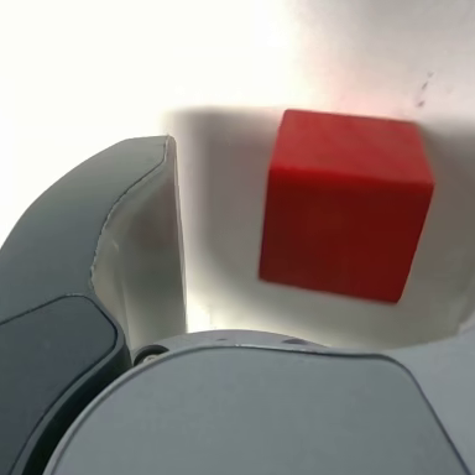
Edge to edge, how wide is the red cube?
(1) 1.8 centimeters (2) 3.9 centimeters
2
